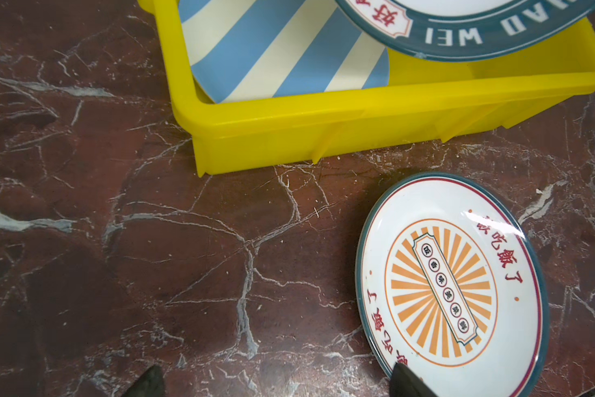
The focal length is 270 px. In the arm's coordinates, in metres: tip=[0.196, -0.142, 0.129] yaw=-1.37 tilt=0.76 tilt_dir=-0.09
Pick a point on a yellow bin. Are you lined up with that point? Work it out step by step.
Yellow bin: pixel (440, 100)
Going straight down, the gripper lands at: (231, 335)
Error right in the image ≈ 0.120 m
Error up in the image ≈ 0.144 m
Image right, in the arm's axes = (cos(yaw), sin(yaw)) = (cos(-1.37), sin(-1.37)) = (0.199, -0.980)
Image up, in the arm's axes = (-sin(yaw), cos(yaw)) = (0.980, 0.199)
Move = error right × image right + error up × image up = 0.120 × (0.199, -0.980) + 0.144 × (0.980, 0.199) = (0.165, -0.089) m
Target = tip + move = (0.196, -0.142) + (0.165, -0.089) = (0.361, -0.231) m
Length of the move = √(0.165² + (-0.089)²) = 0.187 m
Lined up (within 0.02 m)? 0.187 ≥ 0.02, so no
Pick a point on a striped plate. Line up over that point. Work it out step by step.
Striped plate: pixel (273, 41)
Going straight down, the gripper lands at: (231, 335)
Error right in the image ≈ 0.026 m
Error up in the image ≈ 0.244 m
Image right, in the arm's axes = (cos(yaw), sin(yaw)) = (cos(-1.37), sin(-1.37)) = (0.199, -0.980)
Image up, in the arm's axes = (-sin(yaw), cos(yaw)) = (0.980, 0.199)
Move = error right × image right + error up × image up = 0.026 × (0.199, -0.980) + 0.244 × (0.980, 0.199) = (0.244, 0.023) m
Target = tip + move = (0.196, -0.142) + (0.244, 0.023) = (0.440, -0.119) m
Length of the move = √(0.244² + 0.023²) = 0.245 m
Lined up already (within 0.02 m)? 0.245 ≥ 0.02, so no
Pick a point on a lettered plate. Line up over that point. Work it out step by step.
Lettered plate: pixel (448, 276)
Going straight down, the gripper lands at: (231, 335)
Error right in the image ≈ 0.200 m
Error up in the image ≈ 0.044 m
Image right, in the arm's axes = (cos(yaw), sin(yaw)) = (cos(-1.37), sin(-1.37)) = (0.199, -0.980)
Image up, in the arm's axes = (-sin(yaw), cos(yaw)) = (0.980, 0.199)
Move = error right × image right + error up × image up = 0.200 × (0.199, -0.980) + 0.044 × (0.980, 0.199) = (0.083, -0.187) m
Target = tip + move = (0.196, -0.142) + (0.083, -0.187) = (0.279, -0.329) m
Length of the move = √(0.083² + (-0.187)²) = 0.205 m
Lined up already (within 0.02 m)? 0.205 ≥ 0.02, so no
